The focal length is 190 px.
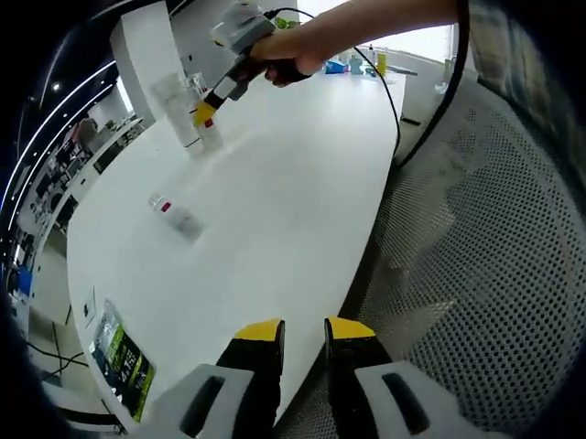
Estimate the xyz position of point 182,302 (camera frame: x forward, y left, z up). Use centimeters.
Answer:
(16.8, 12.7, -7.6)

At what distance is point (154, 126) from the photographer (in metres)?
0.654

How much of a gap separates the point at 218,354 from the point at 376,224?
0.683ft

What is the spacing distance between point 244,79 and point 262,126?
0.182 metres

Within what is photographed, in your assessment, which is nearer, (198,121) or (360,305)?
(360,305)

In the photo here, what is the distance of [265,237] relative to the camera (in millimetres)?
203

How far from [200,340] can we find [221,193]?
192mm

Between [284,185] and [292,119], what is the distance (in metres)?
0.219

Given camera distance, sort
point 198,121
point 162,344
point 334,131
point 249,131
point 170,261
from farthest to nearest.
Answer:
point 249,131 → point 334,131 → point 198,121 → point 170,261 → point 162,344

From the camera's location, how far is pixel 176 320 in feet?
0.513

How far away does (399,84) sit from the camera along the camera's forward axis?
0.567 meters

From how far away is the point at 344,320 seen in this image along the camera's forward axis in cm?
9.9

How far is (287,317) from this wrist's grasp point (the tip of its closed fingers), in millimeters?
39

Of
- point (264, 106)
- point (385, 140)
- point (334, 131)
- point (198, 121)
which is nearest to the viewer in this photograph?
point (198, 121)

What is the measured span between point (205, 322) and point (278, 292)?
0.081 m

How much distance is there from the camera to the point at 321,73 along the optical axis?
0.698m

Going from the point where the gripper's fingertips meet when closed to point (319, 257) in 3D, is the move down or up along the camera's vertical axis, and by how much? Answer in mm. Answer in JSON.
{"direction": "up", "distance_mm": 25}

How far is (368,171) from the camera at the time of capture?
24.5 cm

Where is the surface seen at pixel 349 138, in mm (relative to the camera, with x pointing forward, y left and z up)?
(298, -82, 159)

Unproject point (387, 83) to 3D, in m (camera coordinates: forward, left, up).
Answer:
(0.560, -0.352, 0.603)

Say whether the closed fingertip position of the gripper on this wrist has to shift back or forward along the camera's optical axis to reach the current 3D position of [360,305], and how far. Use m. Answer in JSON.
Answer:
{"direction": "forward", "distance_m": 0.032}

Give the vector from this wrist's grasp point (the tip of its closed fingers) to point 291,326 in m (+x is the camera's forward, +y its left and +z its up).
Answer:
(0.025, 0.006, -0.031)

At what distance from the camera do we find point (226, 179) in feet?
0.882

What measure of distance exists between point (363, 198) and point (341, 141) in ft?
0.445

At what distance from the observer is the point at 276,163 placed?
0.903ft

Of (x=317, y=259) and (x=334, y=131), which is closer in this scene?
(x=317, y=259)

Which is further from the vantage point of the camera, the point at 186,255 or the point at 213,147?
the point at 213,147
